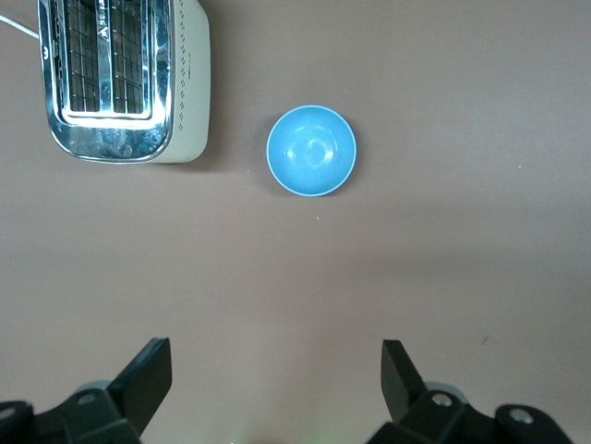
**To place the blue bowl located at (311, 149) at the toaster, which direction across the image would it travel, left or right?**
left

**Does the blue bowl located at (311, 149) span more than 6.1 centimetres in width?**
yes

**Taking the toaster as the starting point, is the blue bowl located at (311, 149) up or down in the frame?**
down

